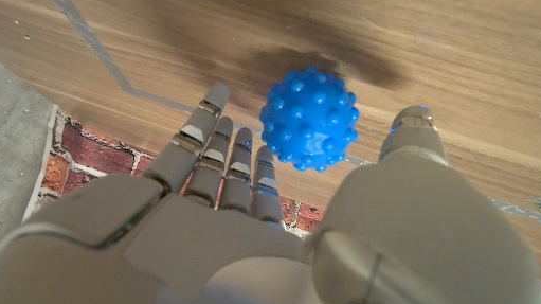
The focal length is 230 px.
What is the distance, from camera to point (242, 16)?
0.452 feet

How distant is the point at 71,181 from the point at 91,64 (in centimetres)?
34.3

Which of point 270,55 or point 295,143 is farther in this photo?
point 270,55

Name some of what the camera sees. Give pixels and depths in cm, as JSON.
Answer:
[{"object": "blue spiky stress ball", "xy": [309, 118], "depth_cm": 12.4}]

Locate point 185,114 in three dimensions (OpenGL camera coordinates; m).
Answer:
(-0.104, 0.041, -0.280)

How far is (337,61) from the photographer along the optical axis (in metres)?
0.149

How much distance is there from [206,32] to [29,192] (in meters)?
0.480

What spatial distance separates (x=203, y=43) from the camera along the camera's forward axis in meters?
0.166

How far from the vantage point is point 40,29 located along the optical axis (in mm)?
207

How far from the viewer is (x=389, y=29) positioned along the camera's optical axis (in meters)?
0.122

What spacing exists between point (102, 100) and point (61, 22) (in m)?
0.148

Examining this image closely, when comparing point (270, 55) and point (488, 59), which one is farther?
point (270, 55)

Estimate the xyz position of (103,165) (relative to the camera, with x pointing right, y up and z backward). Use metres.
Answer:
(-0.374, -0.029, -0.498)

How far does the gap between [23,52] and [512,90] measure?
445 millimetres

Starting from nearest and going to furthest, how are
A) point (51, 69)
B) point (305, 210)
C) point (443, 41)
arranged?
point (443, 41) → point (51, 69) → point (305, 210)

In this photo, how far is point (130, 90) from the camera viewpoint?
26.6 centimetres

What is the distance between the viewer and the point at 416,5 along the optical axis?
11.0 cm

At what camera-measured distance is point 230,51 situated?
0.166m
